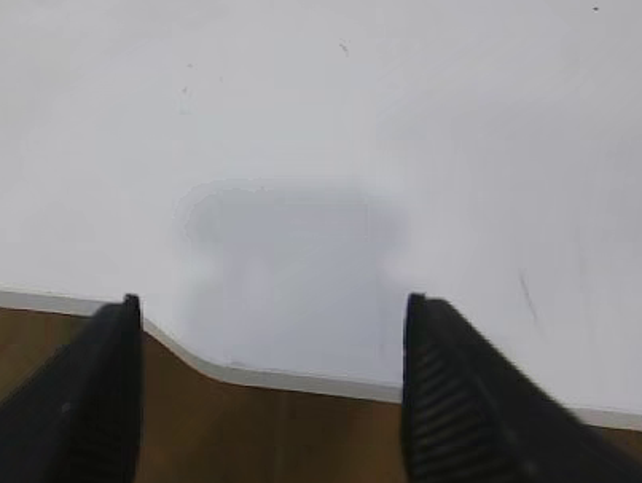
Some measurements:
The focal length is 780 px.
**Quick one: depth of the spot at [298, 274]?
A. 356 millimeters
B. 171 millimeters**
A.

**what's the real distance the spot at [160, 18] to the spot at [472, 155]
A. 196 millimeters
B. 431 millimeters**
A.

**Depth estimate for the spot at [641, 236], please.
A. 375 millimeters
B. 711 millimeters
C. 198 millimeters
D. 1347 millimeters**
A.

